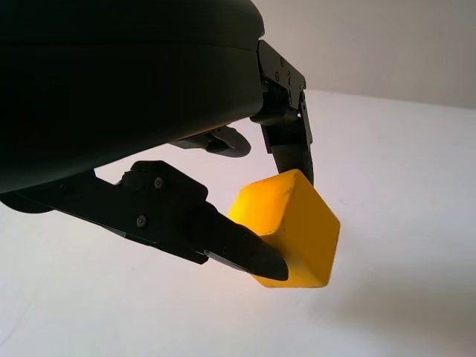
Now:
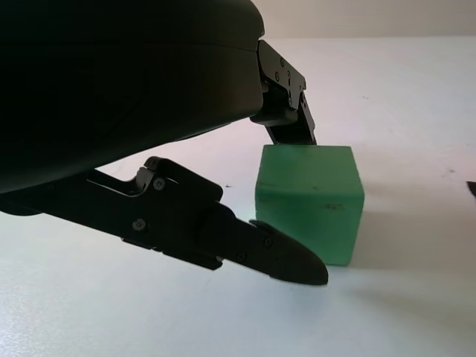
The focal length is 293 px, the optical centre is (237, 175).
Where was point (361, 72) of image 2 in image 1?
[327, 161]
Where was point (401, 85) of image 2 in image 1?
[368, 186]
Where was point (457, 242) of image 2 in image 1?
out of view
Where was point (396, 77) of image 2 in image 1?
[363, 173]
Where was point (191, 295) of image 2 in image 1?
out of view
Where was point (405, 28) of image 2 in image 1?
[372, 100]
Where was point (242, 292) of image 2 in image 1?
out of view
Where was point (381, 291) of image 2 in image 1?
out of view
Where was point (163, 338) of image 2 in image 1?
out of view
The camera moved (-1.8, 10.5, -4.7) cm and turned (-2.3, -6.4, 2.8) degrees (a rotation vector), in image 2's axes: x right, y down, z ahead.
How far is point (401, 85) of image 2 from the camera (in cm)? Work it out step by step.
In image 1: (368, 186)
Lens distortion: small
Corrected for the turn = (368, 186) rotated by (2.3, 6.4, -2.8) degrees = (410, 167)
Shift in y = 167 − 85 = 82 px
Pixels from centre = 167 − 175 = -8 px
Depth = (focal length × move down − pixels from centre × move ahead) ÷ shift = (293 × 10.5 − (-8) × (-4.7)) ÷ 82 = (3076.5 − 37.6) ÷ 82 = 3038.9 ÷ 82 = 37.1 cm
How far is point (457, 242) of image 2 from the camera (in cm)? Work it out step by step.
In image 1: out of view, so can't triangulate
Depth by eye ≈ 17.3 cm
